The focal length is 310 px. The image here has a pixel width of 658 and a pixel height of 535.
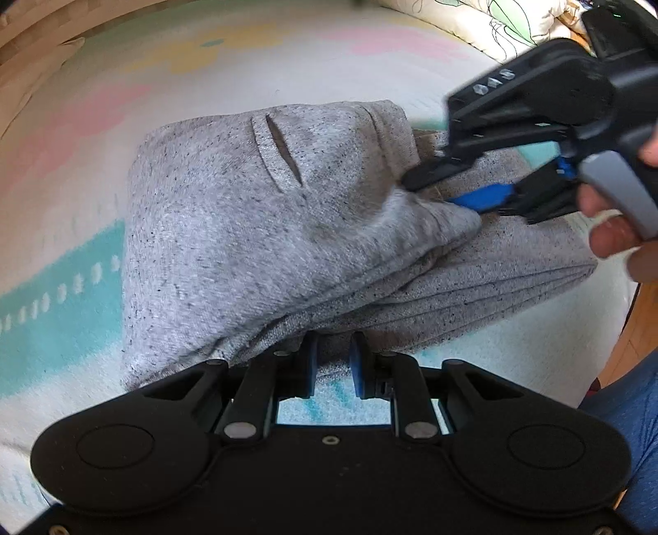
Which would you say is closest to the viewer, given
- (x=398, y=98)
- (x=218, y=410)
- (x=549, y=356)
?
(x=218, y=410)

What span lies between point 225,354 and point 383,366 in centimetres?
6.4

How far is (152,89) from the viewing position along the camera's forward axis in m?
0.321

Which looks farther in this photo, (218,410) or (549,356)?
(549,356)

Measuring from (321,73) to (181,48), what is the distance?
328mm

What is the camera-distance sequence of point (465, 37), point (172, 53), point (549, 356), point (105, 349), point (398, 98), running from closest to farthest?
1. point (105, 349)
2. point (549, 356)
3. point (398, 98)
4. point (172, 53)
5. point (465, 37)

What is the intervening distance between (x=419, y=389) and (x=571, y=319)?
0.201 metres

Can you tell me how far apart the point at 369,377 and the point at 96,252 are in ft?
0.717

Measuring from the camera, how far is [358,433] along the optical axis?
0.197 ft

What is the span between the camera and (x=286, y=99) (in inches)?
11.85

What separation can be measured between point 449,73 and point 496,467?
537mm

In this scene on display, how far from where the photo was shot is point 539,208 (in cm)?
16.3

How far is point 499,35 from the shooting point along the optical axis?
1.416 feet

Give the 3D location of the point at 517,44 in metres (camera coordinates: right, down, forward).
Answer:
(0.379, -0.471, 0.411)

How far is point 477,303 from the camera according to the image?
169 mm

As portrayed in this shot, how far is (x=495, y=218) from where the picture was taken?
7.72 inches

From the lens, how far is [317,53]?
1.292 ft

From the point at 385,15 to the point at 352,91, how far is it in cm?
55.8

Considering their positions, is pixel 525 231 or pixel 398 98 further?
pixel 398 98

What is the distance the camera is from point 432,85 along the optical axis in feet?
1.192

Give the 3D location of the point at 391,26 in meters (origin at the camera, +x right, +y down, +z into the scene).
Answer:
(0.132, -0.568, 0.532)

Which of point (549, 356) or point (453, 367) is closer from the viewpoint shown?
point (453, 367)

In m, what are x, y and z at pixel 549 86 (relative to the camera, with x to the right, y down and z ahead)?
(0.098, -0.084, 0.093)
